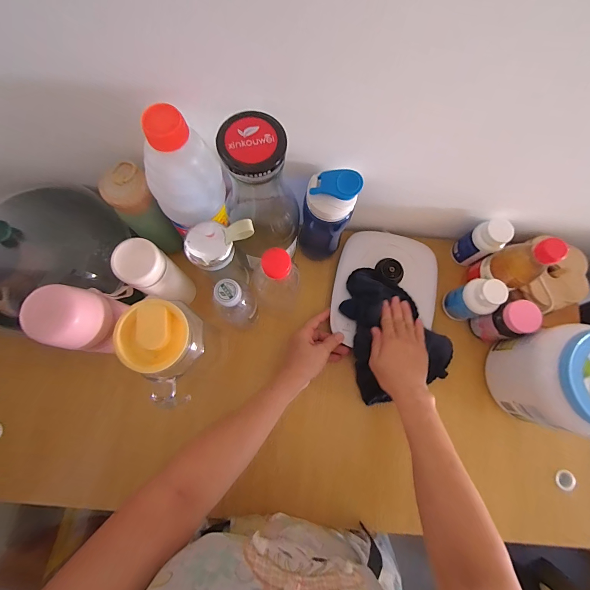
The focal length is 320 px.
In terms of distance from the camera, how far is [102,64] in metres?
0.57

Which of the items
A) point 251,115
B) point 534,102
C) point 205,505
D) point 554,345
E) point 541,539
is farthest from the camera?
point 534,102

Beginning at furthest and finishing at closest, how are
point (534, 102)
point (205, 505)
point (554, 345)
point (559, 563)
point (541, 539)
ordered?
point (559, 563), point (534, 102), point (541, 539), point (554, 345), point (205, 505)

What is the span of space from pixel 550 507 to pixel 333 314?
0.46 m

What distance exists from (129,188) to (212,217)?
4.23 inches

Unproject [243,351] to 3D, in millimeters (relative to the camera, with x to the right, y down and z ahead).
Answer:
(-89, 97, 552)

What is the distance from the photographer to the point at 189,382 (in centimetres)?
51.3

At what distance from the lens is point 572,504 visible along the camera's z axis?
0.51 m

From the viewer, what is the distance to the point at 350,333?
52.7 cm

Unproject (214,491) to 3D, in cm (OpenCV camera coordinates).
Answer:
(-9.6, 23.4, 38.4)

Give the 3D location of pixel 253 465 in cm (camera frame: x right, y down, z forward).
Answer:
(-6.8, 27.6, 52.4)

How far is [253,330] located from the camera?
1.824ft

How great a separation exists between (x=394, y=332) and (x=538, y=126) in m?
0.90

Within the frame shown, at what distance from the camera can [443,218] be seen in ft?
1.82

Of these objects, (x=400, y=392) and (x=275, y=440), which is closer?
(x=400, y=392)

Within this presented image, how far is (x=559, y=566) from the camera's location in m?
1.08

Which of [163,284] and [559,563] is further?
[559,563]

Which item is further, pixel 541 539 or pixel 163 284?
pixel 541 539

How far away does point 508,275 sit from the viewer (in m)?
0.48

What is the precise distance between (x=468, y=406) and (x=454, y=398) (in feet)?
0.08

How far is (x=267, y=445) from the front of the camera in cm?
52.5

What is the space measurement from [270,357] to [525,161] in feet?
3.25

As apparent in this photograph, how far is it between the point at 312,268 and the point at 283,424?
0.27 meters
